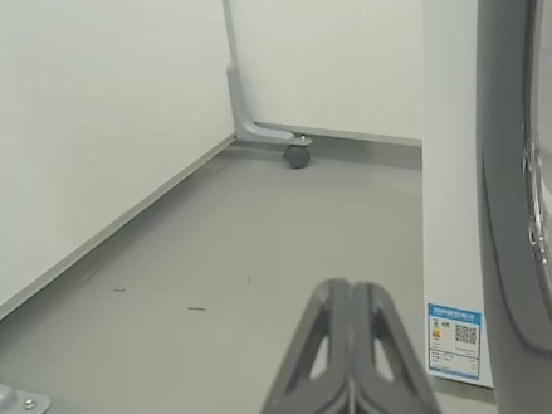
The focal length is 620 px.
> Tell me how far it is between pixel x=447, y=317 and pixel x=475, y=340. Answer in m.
A straight line from pixel x=447, y=317 to pixel x=475, y=340 would be 0.042 metres long.
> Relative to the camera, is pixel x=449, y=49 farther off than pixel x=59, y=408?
No.
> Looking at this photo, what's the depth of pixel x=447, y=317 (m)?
From the viewpoint of this photo, pixel x=447, y=317 is 0.693 metres away.
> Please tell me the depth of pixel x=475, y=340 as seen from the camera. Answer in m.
As far as I can tell, pixel x=475, y=340 is 0.678 metres from the camera.
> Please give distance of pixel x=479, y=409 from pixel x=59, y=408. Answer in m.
The straight-line distance between pixel x=479, y=409 and pixel x=59, y=408 is 0.458 metres.
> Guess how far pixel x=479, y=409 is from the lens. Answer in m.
Relative to the camera, pixel x=479, y=409 sits at a depth of 0.667 metres.
